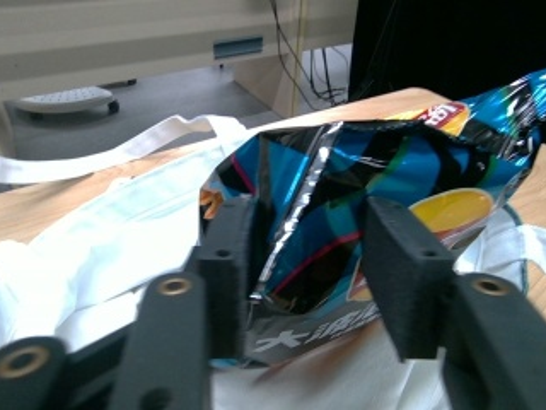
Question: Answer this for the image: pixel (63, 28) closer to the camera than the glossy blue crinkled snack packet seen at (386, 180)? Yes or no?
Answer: no

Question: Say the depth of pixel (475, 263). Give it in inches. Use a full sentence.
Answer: Measured from the camera, pixel (475, 263) is 9in away.

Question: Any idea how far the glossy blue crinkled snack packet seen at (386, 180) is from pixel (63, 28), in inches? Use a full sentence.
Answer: The distance separating the glossy blue crinkled snack packet seen at (386, 180) and pixel (63, 28) is roughly 51in.

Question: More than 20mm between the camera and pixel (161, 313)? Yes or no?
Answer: yes

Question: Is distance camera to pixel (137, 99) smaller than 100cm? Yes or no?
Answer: no

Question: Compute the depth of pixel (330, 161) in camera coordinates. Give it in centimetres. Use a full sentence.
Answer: The estimated depth of pixel (330, 161) from the camera is 9cm.

